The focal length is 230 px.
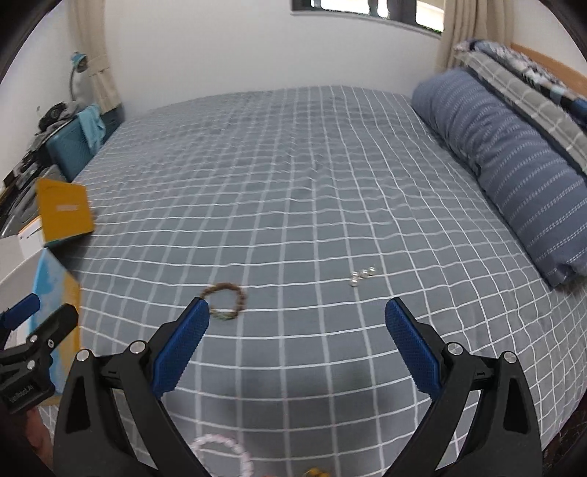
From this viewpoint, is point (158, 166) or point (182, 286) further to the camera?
point (158, 166)

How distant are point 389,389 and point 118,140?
1.250m

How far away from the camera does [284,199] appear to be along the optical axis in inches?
16.73

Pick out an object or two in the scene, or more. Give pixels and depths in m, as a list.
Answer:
- bed (312, 184): 0.462 m

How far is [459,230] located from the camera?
1.165 feet

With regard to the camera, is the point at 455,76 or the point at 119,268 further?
the point at 455,76

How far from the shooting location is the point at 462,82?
454 mm

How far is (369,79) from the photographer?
31.83 inches

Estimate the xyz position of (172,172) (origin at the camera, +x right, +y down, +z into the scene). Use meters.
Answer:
(-0.346, -0.183, 0.529)

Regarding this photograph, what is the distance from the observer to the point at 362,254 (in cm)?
32.7

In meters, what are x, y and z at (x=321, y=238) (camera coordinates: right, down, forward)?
(0.035, -0.001, 0.352)

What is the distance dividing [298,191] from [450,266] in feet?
1.034

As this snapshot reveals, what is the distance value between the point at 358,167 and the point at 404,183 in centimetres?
11.7

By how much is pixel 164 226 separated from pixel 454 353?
1.480ft

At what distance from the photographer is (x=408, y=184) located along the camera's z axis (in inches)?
18.15

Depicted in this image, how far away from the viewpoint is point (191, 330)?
0.287 ft

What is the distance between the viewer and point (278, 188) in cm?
45.4

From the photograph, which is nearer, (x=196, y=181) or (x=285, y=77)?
(x=196, y=181)
